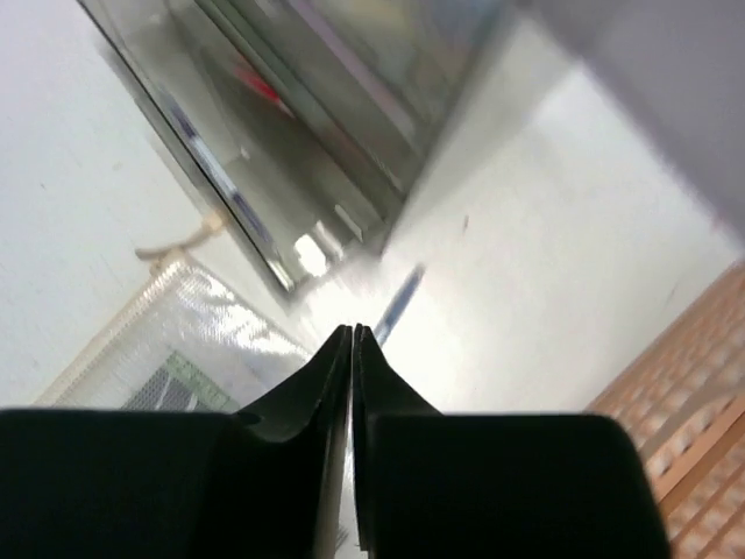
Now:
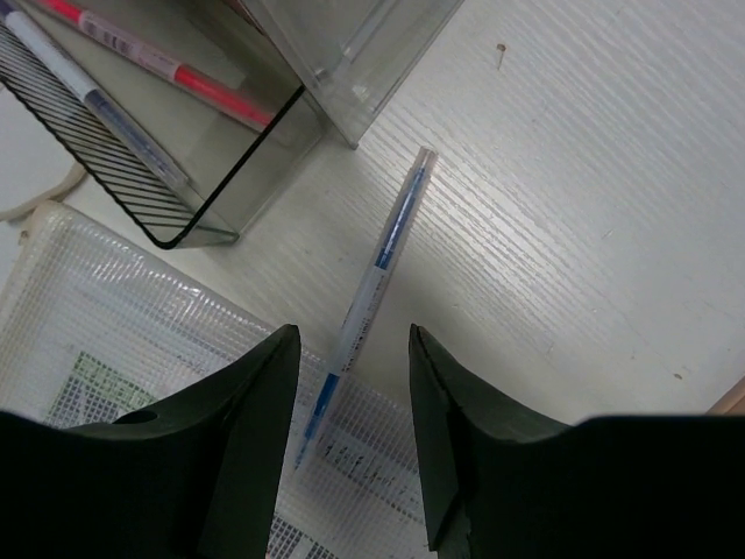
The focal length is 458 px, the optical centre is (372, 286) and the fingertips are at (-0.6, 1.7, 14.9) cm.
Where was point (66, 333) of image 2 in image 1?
[168, 335]
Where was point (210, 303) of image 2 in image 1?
[273, 332]
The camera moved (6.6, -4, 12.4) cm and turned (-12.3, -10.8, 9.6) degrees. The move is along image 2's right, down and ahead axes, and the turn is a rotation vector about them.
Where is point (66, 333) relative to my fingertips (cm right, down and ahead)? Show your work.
In image 1: (168, 335)
Lens distortion: small
Corrected for the turn = (168, 335) rotated by (12.3, 10.8, -9.6) degrees = (267, 261)
Disparity in x = 267 - 66 = 201 px
Pixels from centre = 267 - 372 = -105 px
Depth = (focal length * move right - pixels from centre * move ahead) / disparity = (458 * 6.6 - (-105) * 12.4) / 201 = (3022.8 - (-1302)) / 201 = 4324.8 / 201 = 21.5 cm
Right of the camera ~ -14.6 cm
Down from the camera ~ 2.3 cm
From the fingertips = (right, down, depth) - fingertips = (-14.6, 2.3, 21.5) - (-0.6, 1.7, 14.9) = (-14.0, 0.6, 6.6) cm
Between the fingers? no
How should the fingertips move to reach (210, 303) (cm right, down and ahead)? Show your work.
In image 1: (273, 332)
Lens distortion: small
Corrected for the turn = (273, 332) rotated by (12.3, 10.8, -9.6) degrees = (361, 242)
Disparity in x = 361 - 210 = 151 px
Pixels from centre = 361 - 372 = -11 px
Depth = (focal length * move right - pixels from centre * move ahead) / disparity = (458 * 6.6 - (-11) * 12.4) / 151 = (3022.8 - (-136.4)) / 151 = 3159.2 / 151 = 20.9 cm
Right of the camera = (x - centre x) * depth / focal length = (210 - 372) * 20.9 / 458 = -7.4 cm
Down from the camera = (y - centre y) * depth / focal length = (303 - 286) * 20.9 / 458 = 0.8 cm
From the fingertips = (right, down, depth) - fingertips = (-7.4, 0.8, 20.9) - (-0.6, 1.7, 14.9) = (-6.8, -0.9, 6.0) cm
Between the fingers? no
